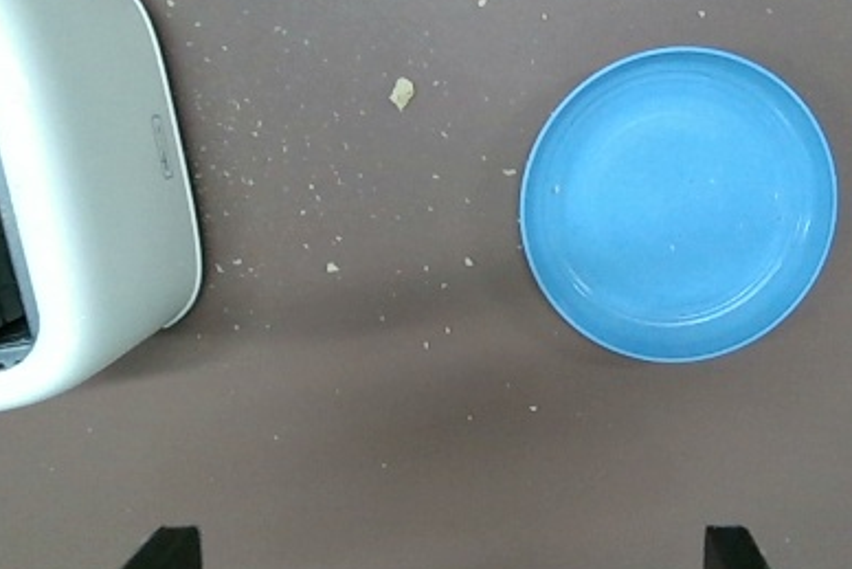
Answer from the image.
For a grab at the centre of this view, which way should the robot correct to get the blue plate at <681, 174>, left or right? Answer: right
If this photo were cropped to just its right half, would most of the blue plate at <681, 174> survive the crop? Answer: yes
